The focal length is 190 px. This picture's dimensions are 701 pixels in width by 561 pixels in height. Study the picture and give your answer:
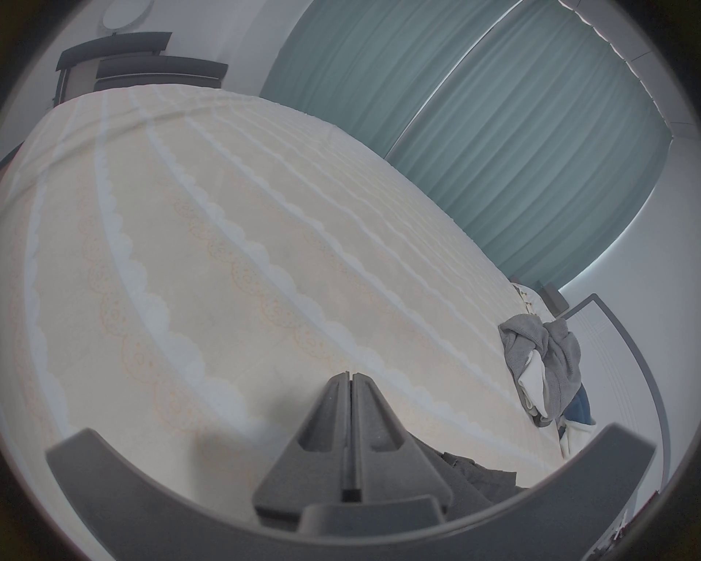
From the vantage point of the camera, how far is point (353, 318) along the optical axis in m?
0.14

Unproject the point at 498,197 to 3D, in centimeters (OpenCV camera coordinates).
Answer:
(102.0, -57.7, 102.6)

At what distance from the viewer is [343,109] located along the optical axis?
119.7 cm

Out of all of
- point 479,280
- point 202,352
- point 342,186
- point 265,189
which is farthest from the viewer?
point 479,280

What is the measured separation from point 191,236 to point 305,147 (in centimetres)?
35.5

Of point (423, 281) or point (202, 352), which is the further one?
point (423, 281)

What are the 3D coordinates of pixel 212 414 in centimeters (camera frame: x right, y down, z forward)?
(-6.3, 6.2, 6.3)

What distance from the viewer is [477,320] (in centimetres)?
28.3

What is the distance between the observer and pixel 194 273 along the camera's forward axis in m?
0.10

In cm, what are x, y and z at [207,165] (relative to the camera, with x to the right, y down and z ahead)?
(-15.7, -12.8, 15.8)

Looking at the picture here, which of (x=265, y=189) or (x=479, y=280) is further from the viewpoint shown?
(x=479, y=280)

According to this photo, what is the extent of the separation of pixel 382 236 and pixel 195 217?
224 mm

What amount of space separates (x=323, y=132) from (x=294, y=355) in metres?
0.79

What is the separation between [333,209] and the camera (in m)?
0.23

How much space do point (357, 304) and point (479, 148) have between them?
147.7cm

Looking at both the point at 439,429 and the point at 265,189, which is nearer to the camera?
the point at 439,429

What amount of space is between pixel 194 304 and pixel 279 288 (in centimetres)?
5.5

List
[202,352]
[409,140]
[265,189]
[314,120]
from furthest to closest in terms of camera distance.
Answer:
[409,140]
[314,120]
[265,189]
[202,352]

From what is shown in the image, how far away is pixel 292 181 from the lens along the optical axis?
226mm

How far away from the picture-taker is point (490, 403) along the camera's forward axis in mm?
170

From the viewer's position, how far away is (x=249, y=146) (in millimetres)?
230

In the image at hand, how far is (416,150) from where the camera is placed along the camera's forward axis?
3.766 ft

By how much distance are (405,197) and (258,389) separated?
1.999 ft
